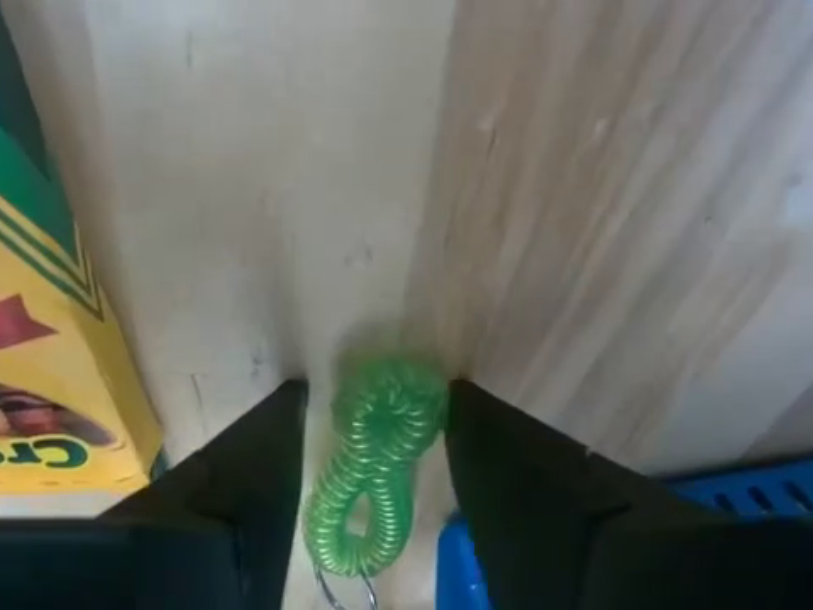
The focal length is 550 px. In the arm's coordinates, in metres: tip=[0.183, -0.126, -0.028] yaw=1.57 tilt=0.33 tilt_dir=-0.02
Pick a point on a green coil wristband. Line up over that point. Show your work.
Green coil wristband: pixel (370, 456)
Spot straight below the gripper: (379, 406)
Gap right in the picture ~ -0.003 m
Gap up in the picture ~ -0.001 m
Picture right, in the arm's axes = (cos(yaw), sin(yaw)) = (cos(1.57), sin(1.57)) = (0.001, 1.000)
Picture up, in the arm's axes = (-sin(yaw), cos(yaw)) = (-1.000, 0.001)
Move = gap right * picture right + gap up * picture up = -0.003 * (0.001, 1.000) + (-0.001) * (-1.000, 0.001) = (0.001, -0.003) m
Goal = tip + move = (0.183, -0.126) + (0.001, -0.003) = (0.184, -0.129) m
Distance to move = sqrt(0.001**2 + (-0.003)**2) = 0.003 m
Lined up to begin with (within 0.02 m)? 0.003 < 0.02, so yes
